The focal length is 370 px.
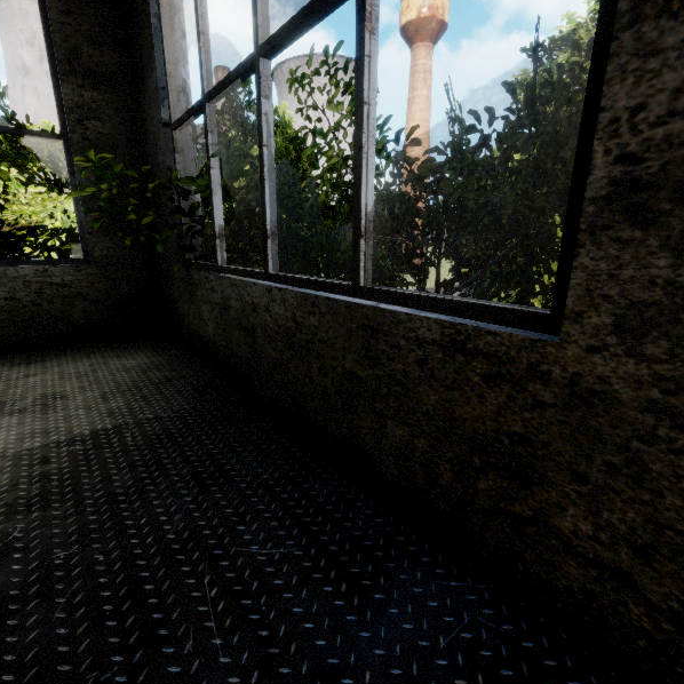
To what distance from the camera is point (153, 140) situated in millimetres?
3813

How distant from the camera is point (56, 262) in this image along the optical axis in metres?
4.03

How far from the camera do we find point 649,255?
2.79ft

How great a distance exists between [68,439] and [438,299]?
2.34 m

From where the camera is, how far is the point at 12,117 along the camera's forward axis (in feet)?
31.9

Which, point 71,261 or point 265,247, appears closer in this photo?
point 265,247

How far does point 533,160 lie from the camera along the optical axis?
13.8 feet

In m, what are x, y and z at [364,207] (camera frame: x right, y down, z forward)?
(0.10, -0.61, 1.67)

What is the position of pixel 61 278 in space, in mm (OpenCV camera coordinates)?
(-3124, -707, 4032)

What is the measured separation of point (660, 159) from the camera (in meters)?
0.81

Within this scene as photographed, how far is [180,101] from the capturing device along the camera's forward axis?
3.55 meters

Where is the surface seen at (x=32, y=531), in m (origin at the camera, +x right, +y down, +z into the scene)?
(-1.31, 0.80, 1.53)

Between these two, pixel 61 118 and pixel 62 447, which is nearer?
pixel 62 447

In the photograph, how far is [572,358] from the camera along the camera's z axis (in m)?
1.01

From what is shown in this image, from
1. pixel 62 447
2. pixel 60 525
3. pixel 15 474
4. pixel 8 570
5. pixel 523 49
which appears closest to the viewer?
pixel 8 570

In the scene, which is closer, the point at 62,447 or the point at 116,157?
the point at 62,447

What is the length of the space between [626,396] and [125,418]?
2748mm

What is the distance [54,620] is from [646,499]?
1.79 meters

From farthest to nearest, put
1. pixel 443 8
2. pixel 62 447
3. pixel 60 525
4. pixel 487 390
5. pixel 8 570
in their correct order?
pixel 443 8, pixel 62 447, pixel 60 525, pixel 8 570, pixel 487 390

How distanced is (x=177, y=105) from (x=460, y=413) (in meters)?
3.87

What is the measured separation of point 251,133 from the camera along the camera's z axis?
13432 millimetres

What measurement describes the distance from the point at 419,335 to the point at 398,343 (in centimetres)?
12

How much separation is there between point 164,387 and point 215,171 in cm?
183
